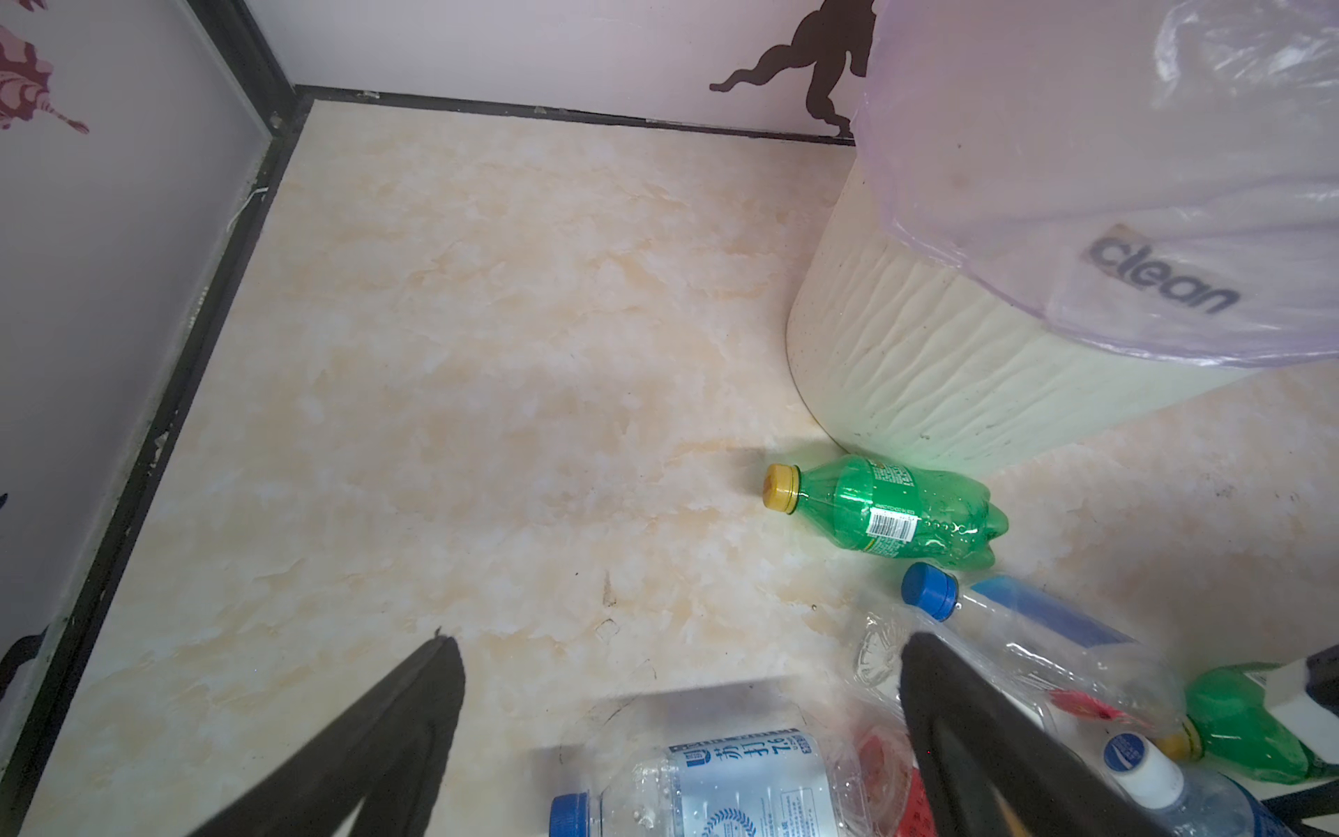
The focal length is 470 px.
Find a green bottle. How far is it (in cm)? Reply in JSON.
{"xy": [890, 510], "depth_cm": 30.4}
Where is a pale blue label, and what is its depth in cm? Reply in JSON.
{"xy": [1011, 594], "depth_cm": 32.6}
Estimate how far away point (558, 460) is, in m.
0.347
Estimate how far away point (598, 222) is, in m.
0.453
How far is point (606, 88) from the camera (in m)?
0.527
